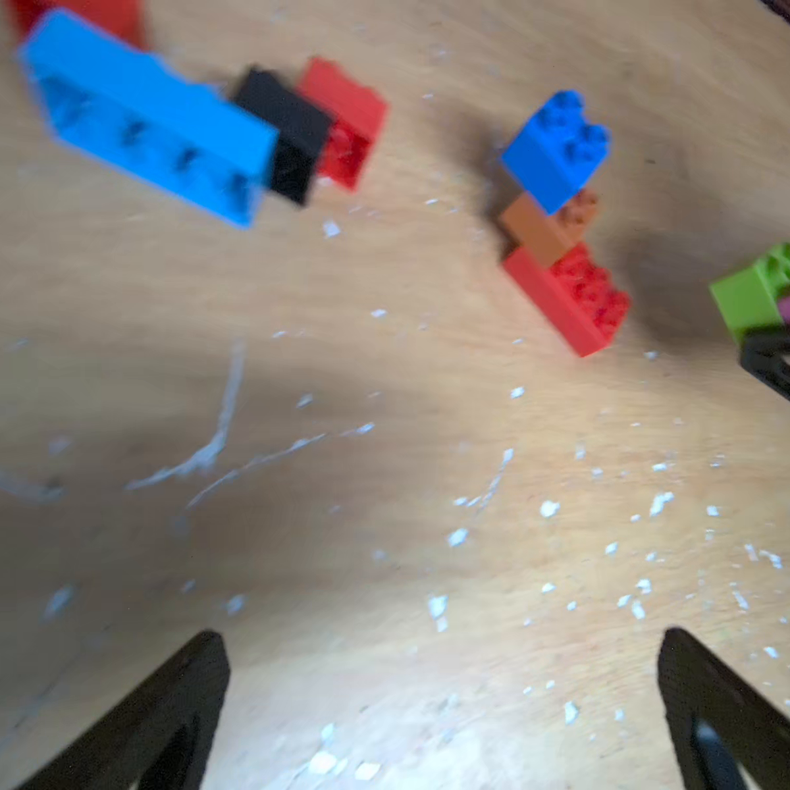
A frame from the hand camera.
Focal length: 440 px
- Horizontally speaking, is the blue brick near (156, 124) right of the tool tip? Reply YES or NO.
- NO
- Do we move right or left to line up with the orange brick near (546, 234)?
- Compared with the jaws, the orange brick near (546, 234) is off to the right.
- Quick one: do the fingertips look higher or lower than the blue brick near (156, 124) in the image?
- In the image, the fingertips appear lower than the blue brick near (156, 124).
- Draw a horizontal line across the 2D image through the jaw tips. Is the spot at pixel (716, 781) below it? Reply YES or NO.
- YES.
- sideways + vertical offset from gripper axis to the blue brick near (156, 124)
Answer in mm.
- The alignment correction needed for the blue brick near (156, 124) in gripper coordinates is 84mm to the left and 97mm up.
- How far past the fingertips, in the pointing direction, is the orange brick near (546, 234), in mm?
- In the pointing direction, the distance still to close between the jaws and the orange brick near (546, 234) is 145mm.
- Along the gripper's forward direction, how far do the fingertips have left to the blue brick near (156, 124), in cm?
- The along-axis distance from the fingertips to the blue brick near (156, 124) works out to 9.4cm.
